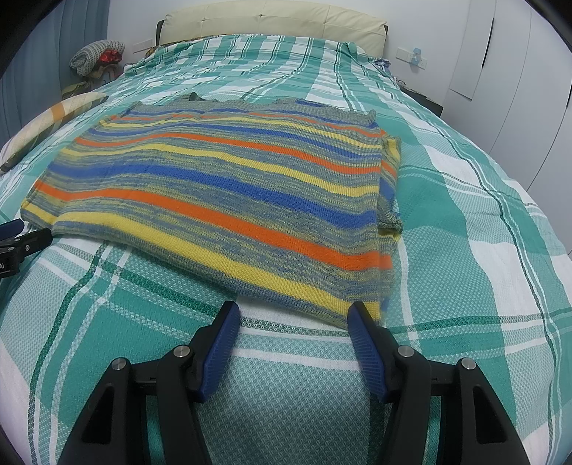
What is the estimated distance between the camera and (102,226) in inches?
4.18

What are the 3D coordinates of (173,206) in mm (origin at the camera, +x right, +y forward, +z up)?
(-65, 120, 16)

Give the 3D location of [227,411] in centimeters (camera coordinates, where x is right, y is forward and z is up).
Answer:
(-2.3, 6.5, -6.7)

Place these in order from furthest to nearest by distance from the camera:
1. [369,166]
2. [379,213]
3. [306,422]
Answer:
[369,166], [379,213], [306,422]

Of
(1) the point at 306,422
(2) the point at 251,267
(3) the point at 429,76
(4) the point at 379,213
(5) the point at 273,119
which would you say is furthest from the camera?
(3) the point at 429,76

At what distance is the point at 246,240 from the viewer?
4.47 inches

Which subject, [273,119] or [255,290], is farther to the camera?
[273,119]

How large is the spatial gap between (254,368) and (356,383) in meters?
0.042

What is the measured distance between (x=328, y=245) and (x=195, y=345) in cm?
8.2

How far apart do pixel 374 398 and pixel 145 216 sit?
14.7 centimetres

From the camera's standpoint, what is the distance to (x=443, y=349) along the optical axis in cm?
8.0

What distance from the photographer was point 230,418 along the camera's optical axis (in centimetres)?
6.3

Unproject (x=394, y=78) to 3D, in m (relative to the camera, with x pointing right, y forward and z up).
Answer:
(0.633, 1.015, 0.939)

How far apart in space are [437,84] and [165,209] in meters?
2.005

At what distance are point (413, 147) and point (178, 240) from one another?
0.273 metres

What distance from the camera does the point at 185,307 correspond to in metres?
0.093

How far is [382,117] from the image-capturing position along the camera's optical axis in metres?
0.303

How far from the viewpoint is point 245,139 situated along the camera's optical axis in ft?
0.562

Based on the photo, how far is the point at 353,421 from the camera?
63 mm

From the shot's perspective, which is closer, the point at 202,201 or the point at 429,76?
the point at 202,201

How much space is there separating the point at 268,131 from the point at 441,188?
171mm

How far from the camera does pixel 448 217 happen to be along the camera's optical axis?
6.02 inches

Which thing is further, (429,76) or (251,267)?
(429,76)
